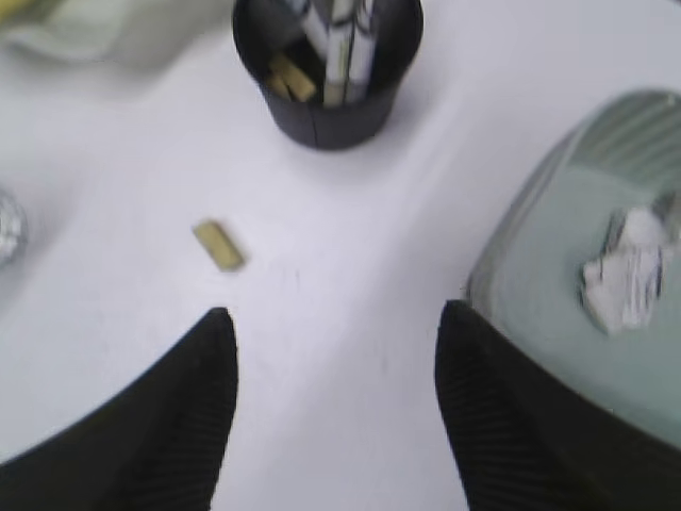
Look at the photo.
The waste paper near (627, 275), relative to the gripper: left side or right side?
right
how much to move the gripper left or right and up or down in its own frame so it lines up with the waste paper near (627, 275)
165mm to the right; 69mm down
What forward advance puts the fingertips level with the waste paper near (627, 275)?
156mm
